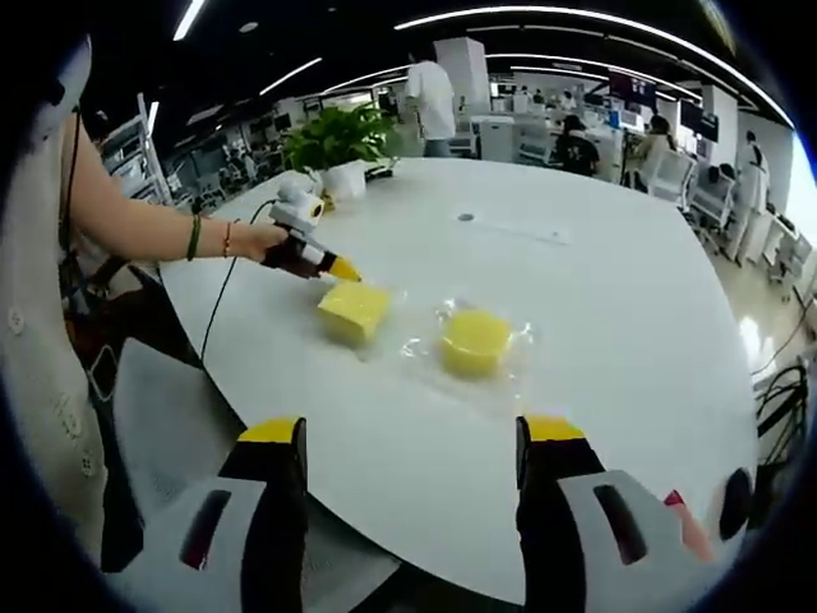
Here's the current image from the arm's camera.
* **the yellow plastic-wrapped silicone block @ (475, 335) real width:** 0.077 m.
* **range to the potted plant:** 0.692 m.
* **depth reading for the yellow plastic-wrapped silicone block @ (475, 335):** 0.304 m.
